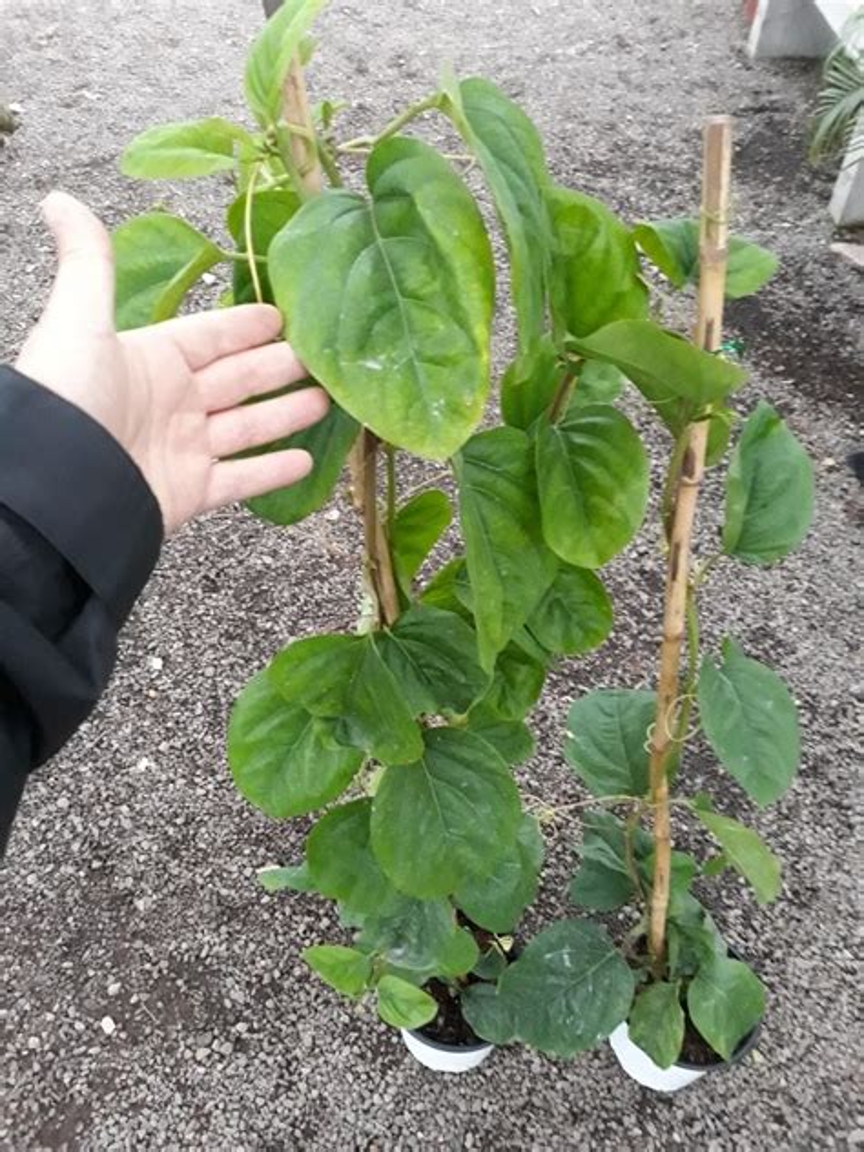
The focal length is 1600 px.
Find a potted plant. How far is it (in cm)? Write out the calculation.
Location: (651, 731)
Endpoints: (637, 1074), (724, 119)
Apparent size = sqrt((724 - 637)**2 + (1074 - 119)**2) = 959 px
True size ~ 88.4 cm
Distance from the camera = focal length * true size / apparent size = 1600 * 88.4 / 959 = 147.5 cm
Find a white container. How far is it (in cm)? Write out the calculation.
Location: (648, 1065)
Endpoints: (609, 1041), (691, 1083)
Apparent size = sqrt((691 - 609)**2 + (1083 - 1041)**2) = 92 px
True size ~ 9.3 cm
Distance from the camera = focal length * true size / apparent size = 1600 * 9.3 / 92 = 161.7 cm
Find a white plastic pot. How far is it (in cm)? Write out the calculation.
Location: (445, 1052)
Endpoints: (405, 1045), (483, 1059)
Apparent size = sqrt((483 - 405)**2 + (1059 - 1045)**2) = 79 px
True size ~ 8.1 cm
Distance from the camera = focal length * true size / apparent size = 1600 * 8.1 / 79 = 164.1 cm
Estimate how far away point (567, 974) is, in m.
1.516
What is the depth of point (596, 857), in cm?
159.8
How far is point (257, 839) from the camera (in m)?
1.939
